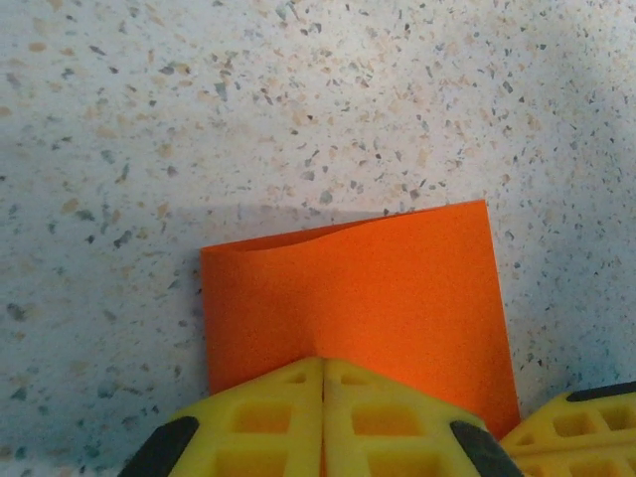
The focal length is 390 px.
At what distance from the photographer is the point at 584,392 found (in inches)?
4.94

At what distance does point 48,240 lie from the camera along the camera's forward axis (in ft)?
0.24

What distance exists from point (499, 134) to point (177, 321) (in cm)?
11.6

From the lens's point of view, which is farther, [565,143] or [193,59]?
[565,143]

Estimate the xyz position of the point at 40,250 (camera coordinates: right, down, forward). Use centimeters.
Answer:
(-5.3, 0.2, 7.3)

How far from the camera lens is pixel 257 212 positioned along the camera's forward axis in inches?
3.63

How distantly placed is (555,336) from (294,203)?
10.9 cm

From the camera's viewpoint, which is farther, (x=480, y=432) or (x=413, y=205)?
(x=413, y=205)

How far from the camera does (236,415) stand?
0.07 meters

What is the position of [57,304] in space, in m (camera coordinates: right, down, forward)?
(-0.050, 0.013, 0.074)

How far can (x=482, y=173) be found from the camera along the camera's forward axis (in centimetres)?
12.6

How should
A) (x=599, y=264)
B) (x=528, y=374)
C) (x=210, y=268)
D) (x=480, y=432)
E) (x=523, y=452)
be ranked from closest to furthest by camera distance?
(x=480, y=432) → (x=210, y=268) → (x=523, y=452) → (x=528, y=374) → (x=599, y=264)

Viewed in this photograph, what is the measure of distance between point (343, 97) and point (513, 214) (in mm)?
72

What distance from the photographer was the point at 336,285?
0.321 ft

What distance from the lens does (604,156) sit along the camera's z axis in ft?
0.52

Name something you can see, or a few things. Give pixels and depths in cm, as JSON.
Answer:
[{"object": "paper", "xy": [368, 292], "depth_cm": 10.2}]

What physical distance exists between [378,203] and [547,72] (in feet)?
0.31

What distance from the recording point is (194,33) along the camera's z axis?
0.288 ft
